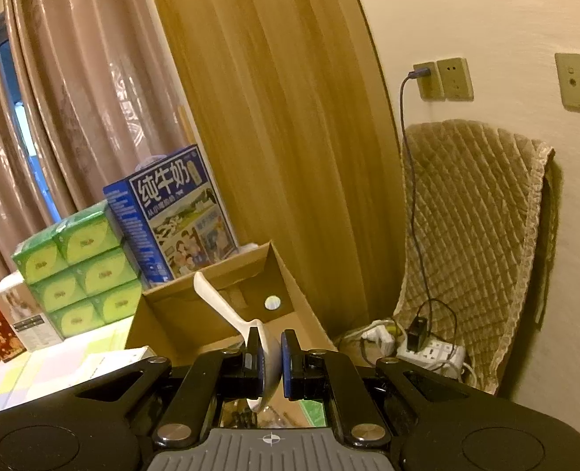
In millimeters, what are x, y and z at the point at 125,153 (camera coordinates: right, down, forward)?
(-764, -397, 1392)

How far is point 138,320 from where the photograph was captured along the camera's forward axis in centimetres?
40.0

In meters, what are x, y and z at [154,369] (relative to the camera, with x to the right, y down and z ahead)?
(-0.036, 0.036, 0.078)

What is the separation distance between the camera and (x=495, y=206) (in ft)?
1.718

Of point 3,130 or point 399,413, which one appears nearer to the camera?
point 399,413

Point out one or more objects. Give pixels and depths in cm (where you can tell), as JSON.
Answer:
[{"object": "quilted chair", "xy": [475, 226], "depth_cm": 59.3}, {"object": "power strip", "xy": [430, 351], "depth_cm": 65.3}, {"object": "cardboard box", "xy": [297, 305]}, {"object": "white plastic spoon", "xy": [223, 302]}]

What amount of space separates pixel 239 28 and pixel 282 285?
59.1 centimetres

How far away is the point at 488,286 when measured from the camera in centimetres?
57.7

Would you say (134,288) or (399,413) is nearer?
(399,413)

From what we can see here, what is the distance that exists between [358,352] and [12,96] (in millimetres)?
1882

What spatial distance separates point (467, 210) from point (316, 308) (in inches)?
20.51

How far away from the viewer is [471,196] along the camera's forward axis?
0.585m

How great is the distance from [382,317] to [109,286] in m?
0.829

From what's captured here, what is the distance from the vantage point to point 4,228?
1.250 m

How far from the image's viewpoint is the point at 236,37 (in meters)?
0.664

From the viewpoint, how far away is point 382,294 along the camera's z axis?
102.2 centimetres

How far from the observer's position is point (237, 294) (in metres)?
0.484
